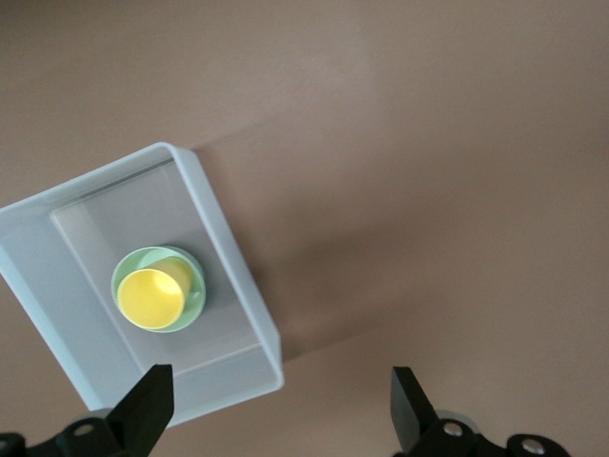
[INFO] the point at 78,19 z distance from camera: 44.2 cm.
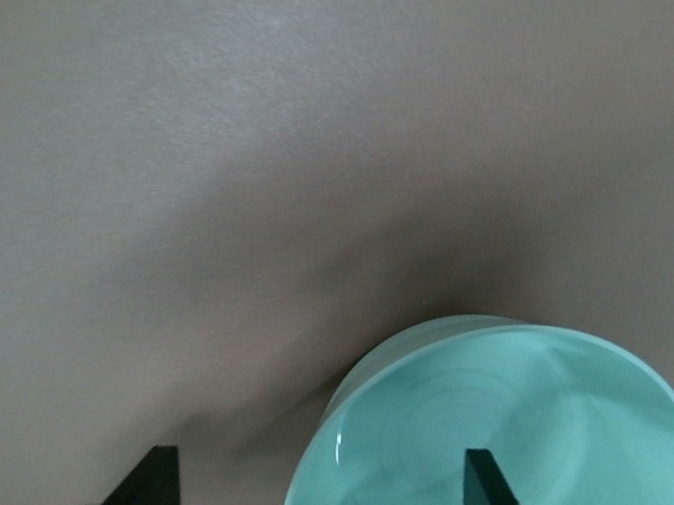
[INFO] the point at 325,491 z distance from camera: 17.6 cm.
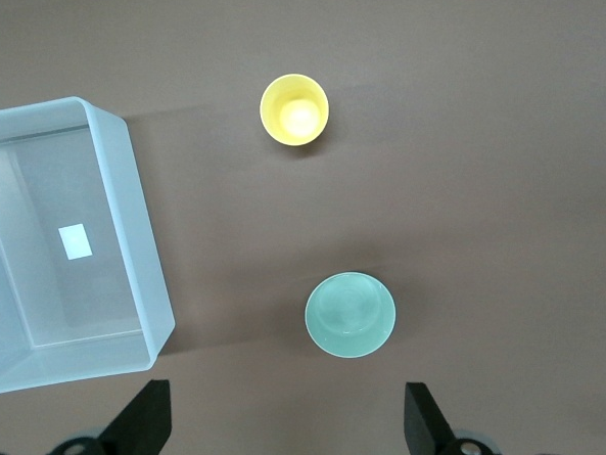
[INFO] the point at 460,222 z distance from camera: 53.9 cm.
